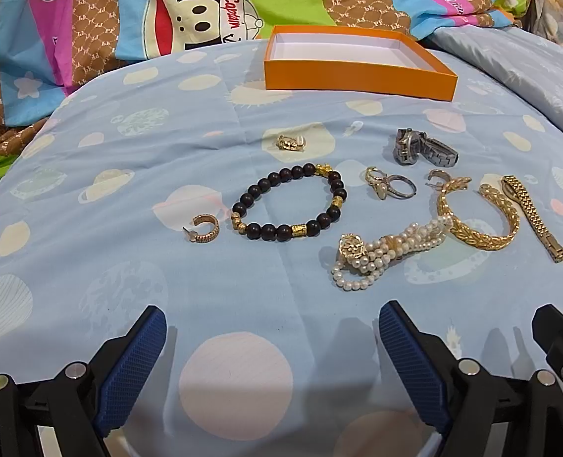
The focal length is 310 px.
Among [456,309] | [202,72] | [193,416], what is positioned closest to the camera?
[193,416]

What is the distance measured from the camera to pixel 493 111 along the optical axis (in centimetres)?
27.0

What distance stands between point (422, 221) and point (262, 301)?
102 millimetres

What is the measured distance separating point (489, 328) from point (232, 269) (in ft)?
0.44

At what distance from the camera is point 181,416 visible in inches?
4.03

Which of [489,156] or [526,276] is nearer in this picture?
[526,276]

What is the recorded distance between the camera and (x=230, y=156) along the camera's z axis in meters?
0.21

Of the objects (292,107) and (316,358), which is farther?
(292,107)

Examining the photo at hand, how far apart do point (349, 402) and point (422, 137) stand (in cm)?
19.4

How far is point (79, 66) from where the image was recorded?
425 millimetres

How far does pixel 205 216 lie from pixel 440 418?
151 millimetres

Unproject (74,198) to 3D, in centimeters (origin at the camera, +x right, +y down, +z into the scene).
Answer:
(-15.4, -2.2, 18.8)

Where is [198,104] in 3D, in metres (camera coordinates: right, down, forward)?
(-0.080, -0.120, 0.271)

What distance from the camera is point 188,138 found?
22.9 centimetres

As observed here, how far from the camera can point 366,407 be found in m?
0.10

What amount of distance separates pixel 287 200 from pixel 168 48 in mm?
447

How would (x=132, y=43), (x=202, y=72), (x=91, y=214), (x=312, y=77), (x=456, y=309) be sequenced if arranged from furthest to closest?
1. (x=132, y=43)
2. (x=202, y=72)
3. (x=312, y=77)
4. (x=91, y=214)
5. (x=456, y=309)

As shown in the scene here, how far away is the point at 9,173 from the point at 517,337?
434 mm

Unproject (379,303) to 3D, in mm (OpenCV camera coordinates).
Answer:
(46, 35, 134)

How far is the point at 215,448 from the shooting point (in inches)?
3.71

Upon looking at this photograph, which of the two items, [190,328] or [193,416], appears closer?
[193,416]

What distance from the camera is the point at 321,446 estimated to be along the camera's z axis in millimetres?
94

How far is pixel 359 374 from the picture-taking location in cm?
11.3
